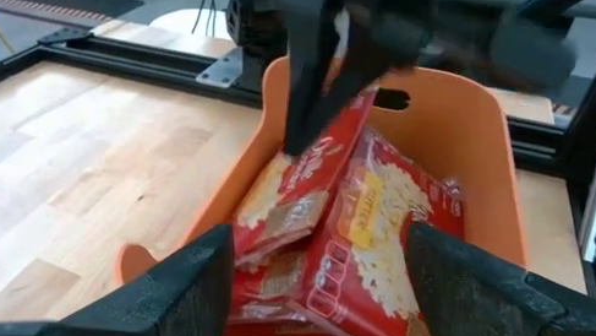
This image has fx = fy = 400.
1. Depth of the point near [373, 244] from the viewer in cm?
22.1
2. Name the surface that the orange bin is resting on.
A light wooden tabletop
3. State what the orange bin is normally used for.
It is normally used for holding and storing items.
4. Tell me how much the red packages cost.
I can't tell what the red packages cost from this photo.
